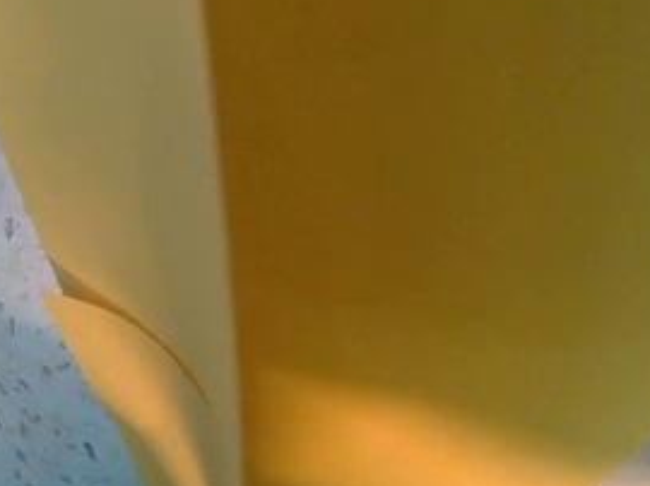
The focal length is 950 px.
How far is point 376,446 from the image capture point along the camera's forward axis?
110mm

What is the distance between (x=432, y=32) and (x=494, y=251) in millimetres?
22

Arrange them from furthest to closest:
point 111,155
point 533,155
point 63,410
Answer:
point 63,410, point 111,155, point 533,155

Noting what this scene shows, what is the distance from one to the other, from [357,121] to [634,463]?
0.044 metres

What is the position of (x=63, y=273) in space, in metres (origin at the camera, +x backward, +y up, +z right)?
(-0.132, -0.004, -0.037)

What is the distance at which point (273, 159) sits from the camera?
0.100m

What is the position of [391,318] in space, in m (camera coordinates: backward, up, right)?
(-0.101, -0.008, 0.007)

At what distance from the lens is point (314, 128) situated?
3.77 inches

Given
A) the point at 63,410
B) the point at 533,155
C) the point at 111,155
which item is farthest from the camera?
the point at 63,410

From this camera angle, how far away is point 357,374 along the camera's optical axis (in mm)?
106

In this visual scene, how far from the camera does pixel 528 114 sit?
3.33 inches

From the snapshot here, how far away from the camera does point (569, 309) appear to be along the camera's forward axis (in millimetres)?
91

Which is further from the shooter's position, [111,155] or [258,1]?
[111,155]

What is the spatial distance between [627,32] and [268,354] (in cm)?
5.5

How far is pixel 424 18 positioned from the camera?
8.5 cm

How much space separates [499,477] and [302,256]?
32 mm

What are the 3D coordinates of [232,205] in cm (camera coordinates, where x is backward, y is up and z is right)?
(-10.5, 0.4, -1.0)

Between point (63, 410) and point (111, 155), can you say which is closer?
point (111, 155)

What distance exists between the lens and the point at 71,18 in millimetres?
109

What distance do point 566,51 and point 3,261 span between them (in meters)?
0.092

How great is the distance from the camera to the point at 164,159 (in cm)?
10.9

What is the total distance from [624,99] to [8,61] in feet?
0.251
